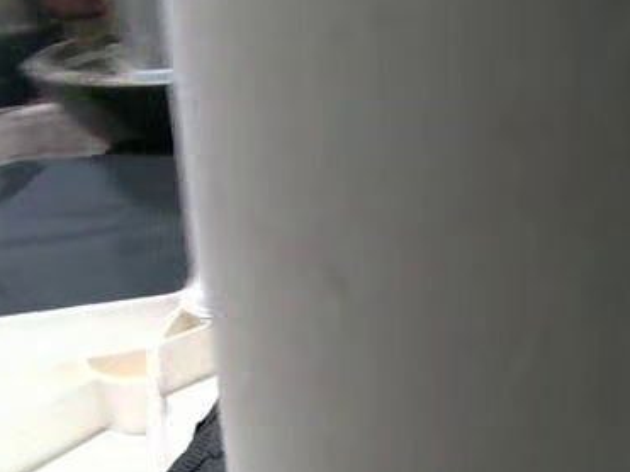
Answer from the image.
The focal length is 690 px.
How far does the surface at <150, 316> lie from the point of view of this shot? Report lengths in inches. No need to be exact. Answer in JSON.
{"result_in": 12}

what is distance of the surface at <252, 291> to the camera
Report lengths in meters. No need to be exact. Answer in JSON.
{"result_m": 0.05}

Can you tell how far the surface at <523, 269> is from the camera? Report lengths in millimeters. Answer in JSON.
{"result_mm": 41}

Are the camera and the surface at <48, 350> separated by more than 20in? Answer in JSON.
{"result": false}

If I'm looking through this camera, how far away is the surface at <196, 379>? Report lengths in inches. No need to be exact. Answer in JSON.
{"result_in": 11}

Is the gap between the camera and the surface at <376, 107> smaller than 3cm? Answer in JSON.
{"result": false}

